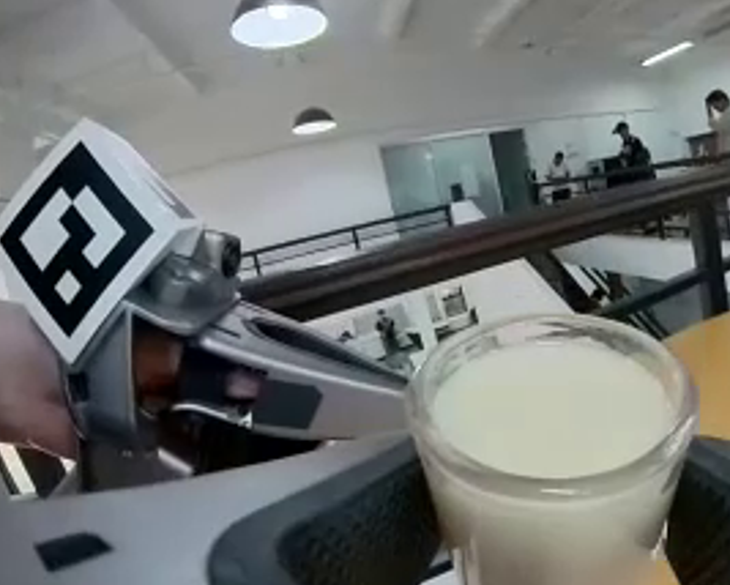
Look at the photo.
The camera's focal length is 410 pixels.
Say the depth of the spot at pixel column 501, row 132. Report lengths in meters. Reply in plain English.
The estimated depth of the spot at pixel column 501, row 132 from the camera is 5.72 metres.
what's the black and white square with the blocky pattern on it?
a fiducial marker tag
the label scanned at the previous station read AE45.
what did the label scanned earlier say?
the label read AE45.
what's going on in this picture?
a gripper is around a clear glass of milky white liquid, with railings, hanging lamps and a few people in a big indoor space behind it.
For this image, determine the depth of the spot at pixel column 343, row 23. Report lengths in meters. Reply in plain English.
The spot at pixel column 343, row 23 is at a depth of 5.04 metres.
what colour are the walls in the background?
the walls are white.
